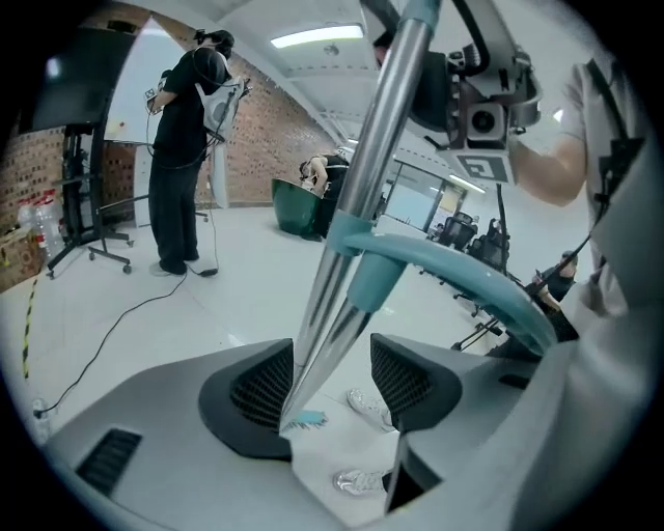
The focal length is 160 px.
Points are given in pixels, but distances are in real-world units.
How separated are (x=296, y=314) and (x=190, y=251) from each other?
0.932 meters

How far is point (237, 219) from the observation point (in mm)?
2051

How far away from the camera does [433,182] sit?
494.7 cm

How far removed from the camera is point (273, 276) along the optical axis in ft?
3.849

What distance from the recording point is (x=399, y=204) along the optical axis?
5.609 meters

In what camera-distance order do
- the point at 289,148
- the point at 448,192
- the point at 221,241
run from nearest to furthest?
the point at 221,241
the point at 289,148
the point at 448,192

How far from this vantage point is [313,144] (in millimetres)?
3834

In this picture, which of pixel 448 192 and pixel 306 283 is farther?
pixel 448 192

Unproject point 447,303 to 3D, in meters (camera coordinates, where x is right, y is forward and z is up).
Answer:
(1.493, 1.763, -0.545)

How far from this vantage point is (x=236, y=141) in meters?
1.912

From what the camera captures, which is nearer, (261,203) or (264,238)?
(264,238)

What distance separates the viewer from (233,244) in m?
1.397

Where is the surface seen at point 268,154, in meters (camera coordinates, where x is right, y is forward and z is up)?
(-1.337, 2.662, 2.195)

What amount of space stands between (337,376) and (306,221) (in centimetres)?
183.2

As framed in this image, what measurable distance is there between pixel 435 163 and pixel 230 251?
664.3 centimetres

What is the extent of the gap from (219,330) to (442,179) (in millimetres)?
7098

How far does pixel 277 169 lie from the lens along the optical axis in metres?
3.119
